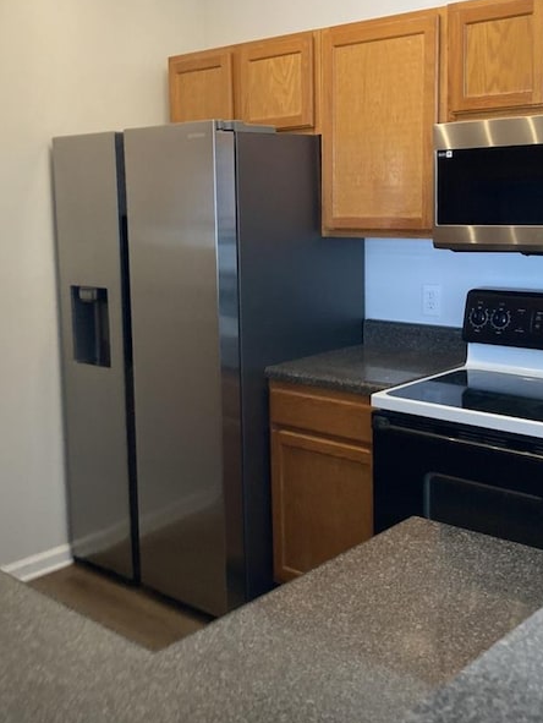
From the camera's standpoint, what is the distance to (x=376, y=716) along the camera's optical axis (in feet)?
2.88

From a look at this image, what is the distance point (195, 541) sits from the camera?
9.77ft

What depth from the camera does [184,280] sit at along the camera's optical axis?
2.82 m

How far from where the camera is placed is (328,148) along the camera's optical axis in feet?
9.60

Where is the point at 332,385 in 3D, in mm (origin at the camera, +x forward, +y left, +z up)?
(2739, -194, -78)

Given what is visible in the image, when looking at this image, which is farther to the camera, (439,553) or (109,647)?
(439,553)

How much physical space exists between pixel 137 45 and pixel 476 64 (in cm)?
155

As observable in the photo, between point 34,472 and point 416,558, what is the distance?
2.32 metres

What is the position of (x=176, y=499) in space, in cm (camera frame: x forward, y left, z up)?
(301, 33, -49)

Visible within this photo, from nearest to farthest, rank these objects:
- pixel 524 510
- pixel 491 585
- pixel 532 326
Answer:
pixel 491 585
pixel 524 510
pixel 532 326

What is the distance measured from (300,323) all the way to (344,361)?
0.21 m

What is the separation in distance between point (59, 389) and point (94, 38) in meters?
1.40

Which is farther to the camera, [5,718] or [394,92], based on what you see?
[394,92]

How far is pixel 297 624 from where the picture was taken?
1081 mm

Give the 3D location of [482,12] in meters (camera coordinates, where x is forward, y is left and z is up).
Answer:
(2.46, -0.62, 1.03)

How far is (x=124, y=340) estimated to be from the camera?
3.06 metres

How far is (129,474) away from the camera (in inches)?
125

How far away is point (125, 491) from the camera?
320 cm

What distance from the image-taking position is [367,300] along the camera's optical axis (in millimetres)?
3290

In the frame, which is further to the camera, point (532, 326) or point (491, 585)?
point (532, 326)

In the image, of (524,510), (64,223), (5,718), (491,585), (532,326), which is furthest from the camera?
(64,223)

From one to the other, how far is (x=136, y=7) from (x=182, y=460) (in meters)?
1.87

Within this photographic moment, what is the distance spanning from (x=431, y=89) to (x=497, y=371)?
3.03ft
